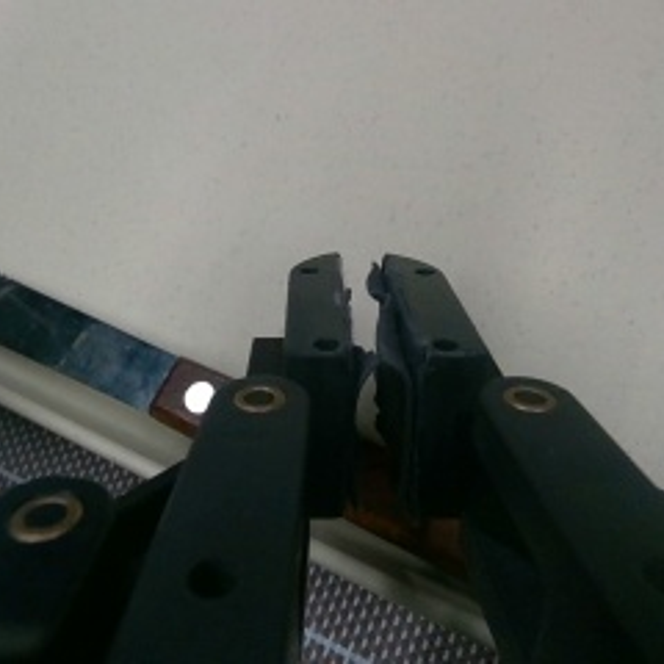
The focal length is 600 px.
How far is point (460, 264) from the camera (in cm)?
11.8
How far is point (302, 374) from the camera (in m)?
0.082
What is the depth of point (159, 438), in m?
0.113
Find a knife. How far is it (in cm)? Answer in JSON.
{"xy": [1, 311], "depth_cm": 13.1}
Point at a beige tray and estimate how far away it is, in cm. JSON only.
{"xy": [632, 159], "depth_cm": 11.8}
